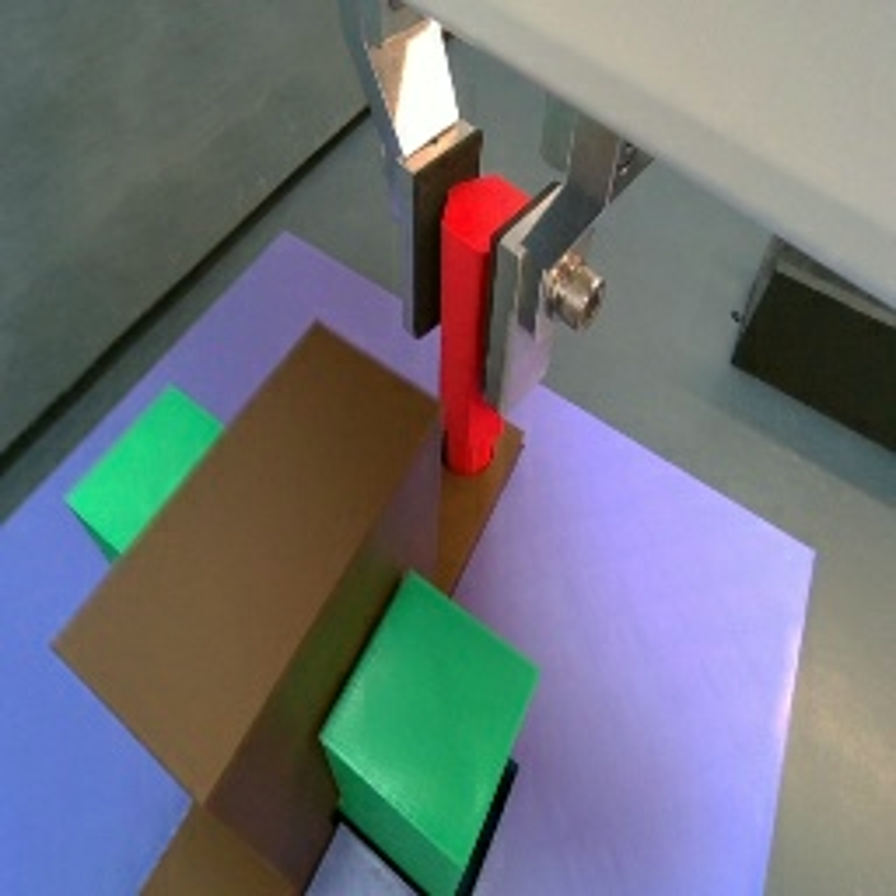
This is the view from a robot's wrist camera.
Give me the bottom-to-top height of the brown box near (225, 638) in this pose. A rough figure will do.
3 in
